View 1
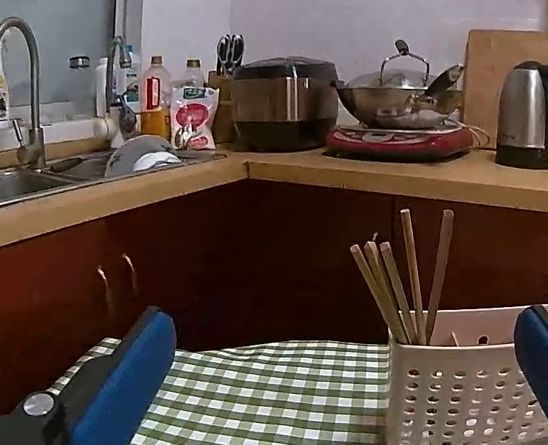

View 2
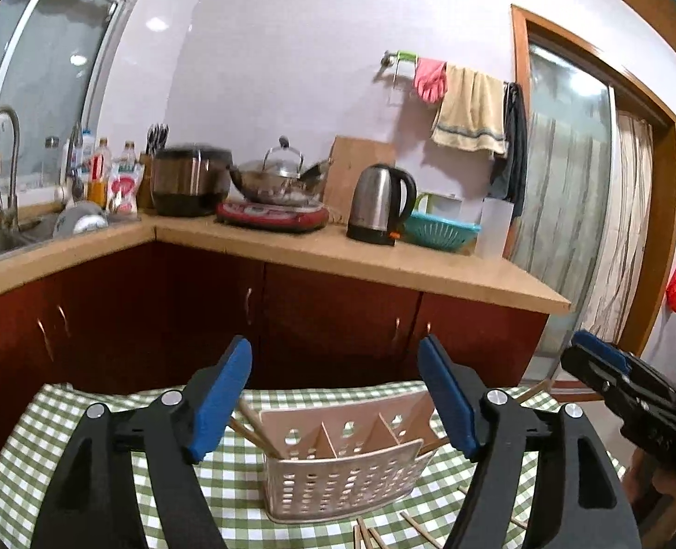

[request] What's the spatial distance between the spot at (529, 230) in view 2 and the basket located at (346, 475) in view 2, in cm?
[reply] ~152.4 cm
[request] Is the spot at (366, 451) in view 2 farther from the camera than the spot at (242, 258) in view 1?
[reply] No
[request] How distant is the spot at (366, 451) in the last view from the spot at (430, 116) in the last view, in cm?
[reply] ~115.7 cm
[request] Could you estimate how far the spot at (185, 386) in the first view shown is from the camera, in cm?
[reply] ~50.8 cm
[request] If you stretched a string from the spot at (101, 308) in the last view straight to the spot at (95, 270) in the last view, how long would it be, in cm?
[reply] ~9.5 cm
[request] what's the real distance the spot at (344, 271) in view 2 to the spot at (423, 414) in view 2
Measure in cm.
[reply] ~38.0 cm
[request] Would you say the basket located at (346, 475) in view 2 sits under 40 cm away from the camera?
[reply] Yes
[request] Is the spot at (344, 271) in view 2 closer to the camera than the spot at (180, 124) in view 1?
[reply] Yes
